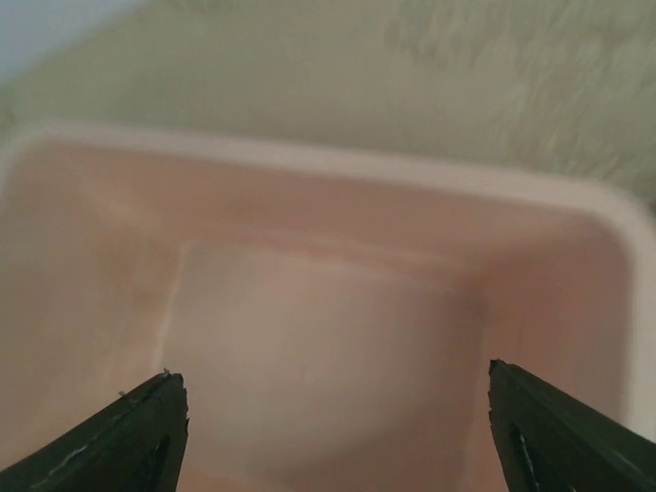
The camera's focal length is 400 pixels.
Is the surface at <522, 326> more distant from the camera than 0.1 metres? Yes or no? Yes
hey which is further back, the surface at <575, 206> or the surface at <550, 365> It would be the surface at <550, 365>.
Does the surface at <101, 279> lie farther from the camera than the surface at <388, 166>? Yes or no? Yes
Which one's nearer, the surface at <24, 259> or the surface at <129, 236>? The nearer one is the surface at <24, 259>.
